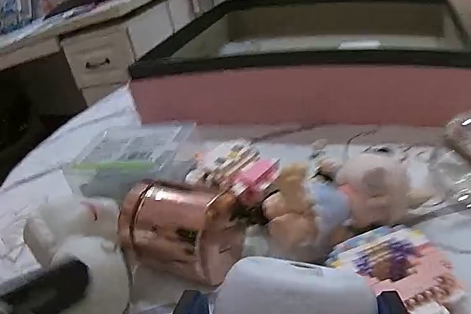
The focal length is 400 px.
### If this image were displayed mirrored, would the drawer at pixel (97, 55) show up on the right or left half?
Right.

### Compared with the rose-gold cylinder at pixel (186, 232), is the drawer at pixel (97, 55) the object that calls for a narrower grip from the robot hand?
No.

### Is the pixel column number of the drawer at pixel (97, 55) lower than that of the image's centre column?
Yes.

